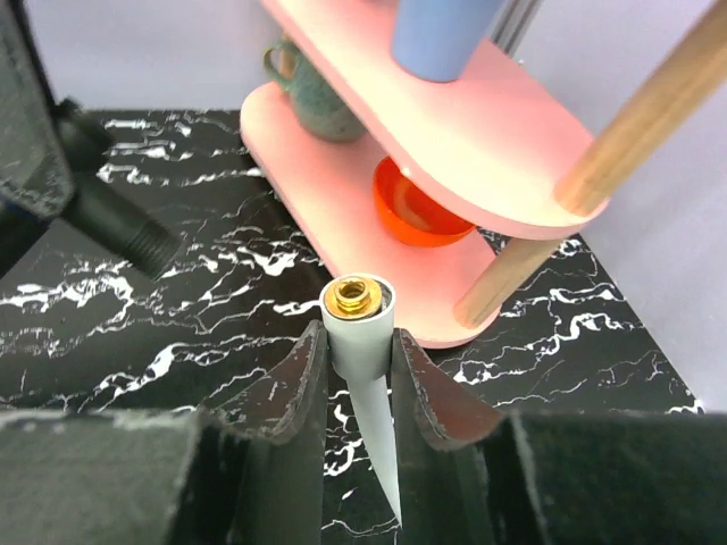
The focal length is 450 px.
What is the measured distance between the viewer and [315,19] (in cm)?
34.4

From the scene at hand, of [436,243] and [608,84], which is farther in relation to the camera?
[608,84]

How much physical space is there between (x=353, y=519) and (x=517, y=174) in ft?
0.911

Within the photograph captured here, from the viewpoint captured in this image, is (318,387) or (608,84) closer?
(318,387)

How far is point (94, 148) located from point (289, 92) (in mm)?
401

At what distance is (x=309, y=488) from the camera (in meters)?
0.094

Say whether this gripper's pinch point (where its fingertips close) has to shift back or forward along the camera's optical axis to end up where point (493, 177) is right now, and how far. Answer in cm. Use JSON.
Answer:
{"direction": "forward", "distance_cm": 14.2}

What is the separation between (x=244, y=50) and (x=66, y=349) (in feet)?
1.258

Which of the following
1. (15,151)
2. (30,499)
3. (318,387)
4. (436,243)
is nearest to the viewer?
(30,499)

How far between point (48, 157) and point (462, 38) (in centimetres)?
27.3

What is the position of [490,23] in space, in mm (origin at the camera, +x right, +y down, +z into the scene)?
(85, -178, 308)

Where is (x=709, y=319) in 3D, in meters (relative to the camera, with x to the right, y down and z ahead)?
(0.366, 0.045, 0.472)

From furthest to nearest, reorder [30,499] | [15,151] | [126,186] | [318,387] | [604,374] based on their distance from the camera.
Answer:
[604,374] > [126,186] > [15,151] > [318,387] > [30,499]

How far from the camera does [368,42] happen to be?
345 mm

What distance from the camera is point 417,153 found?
284 mm

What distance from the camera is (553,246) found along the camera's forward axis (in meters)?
0.323

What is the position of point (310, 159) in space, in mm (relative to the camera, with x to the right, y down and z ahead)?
(-64, -132, 496)

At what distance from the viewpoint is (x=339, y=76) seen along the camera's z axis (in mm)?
314

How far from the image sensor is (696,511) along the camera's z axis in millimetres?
29

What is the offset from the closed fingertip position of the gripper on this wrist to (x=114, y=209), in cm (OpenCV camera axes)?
(-8.4, -4.2, 0.1)

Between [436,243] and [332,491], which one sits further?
[436,243]

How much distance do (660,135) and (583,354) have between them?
11.89 inches

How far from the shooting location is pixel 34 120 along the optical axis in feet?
0.432

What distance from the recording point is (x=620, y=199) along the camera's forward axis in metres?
0.539

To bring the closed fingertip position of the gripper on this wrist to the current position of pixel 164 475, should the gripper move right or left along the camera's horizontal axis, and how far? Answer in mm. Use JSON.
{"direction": "left", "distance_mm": 16}

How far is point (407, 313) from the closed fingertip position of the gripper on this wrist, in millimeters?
272

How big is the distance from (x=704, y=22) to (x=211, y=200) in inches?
16.29
